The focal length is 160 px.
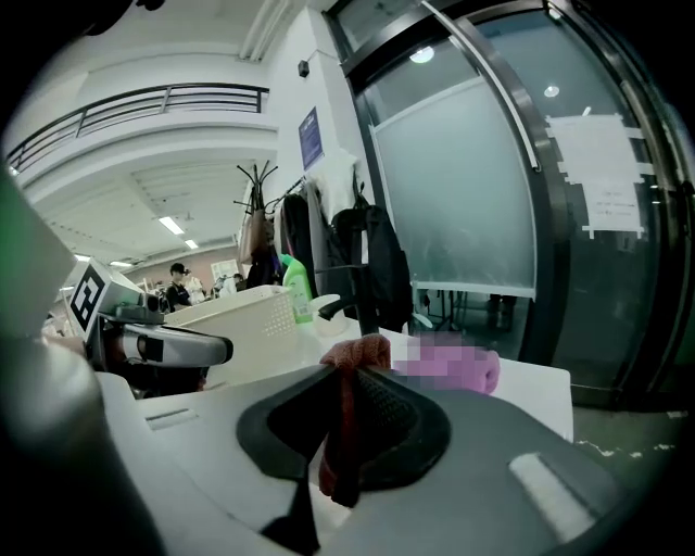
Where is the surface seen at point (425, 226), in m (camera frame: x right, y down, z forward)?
(0.509, -0.363, 0.986)

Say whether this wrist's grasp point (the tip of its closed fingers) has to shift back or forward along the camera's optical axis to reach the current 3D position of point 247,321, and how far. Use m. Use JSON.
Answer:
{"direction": "forward", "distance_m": 0.192}

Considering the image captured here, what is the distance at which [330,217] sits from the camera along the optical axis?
0.796 metres

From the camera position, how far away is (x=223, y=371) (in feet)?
0.870

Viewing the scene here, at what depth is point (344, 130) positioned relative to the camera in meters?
0.897

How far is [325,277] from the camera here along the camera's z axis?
0.794m

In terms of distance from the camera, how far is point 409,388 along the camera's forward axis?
0.070 m

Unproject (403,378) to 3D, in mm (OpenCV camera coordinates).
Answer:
(32, 55, 83)

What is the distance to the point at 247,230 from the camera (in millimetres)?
919

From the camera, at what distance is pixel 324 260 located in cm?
79.3

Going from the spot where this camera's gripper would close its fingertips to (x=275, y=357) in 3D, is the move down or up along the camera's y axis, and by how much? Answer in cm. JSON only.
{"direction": "down", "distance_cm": 12.4}

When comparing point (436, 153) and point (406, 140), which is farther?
point (406, 140)

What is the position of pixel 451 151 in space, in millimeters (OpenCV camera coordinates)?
(601, -755, 710)

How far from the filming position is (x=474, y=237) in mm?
778

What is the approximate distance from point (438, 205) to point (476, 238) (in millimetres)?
300

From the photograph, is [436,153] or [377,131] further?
[377,131]

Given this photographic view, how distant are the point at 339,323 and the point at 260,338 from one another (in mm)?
196

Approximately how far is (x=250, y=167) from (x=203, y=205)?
157.1cm

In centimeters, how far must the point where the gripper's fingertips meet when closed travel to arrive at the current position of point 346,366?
0.9

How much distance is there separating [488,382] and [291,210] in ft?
3.379

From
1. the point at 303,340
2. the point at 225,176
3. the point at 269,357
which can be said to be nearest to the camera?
the point at 269,357

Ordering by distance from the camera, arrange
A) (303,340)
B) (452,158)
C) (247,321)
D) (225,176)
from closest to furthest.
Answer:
(247,321), (303,340), (452,158), (225,176)

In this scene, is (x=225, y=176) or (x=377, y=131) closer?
(x=377, y=131)

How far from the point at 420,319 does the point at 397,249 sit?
284mm

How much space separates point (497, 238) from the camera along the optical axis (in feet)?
2.228

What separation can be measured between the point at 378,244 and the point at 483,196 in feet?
2.293

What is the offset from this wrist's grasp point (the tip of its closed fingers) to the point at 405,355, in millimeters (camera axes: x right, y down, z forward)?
(116, 84, 177)
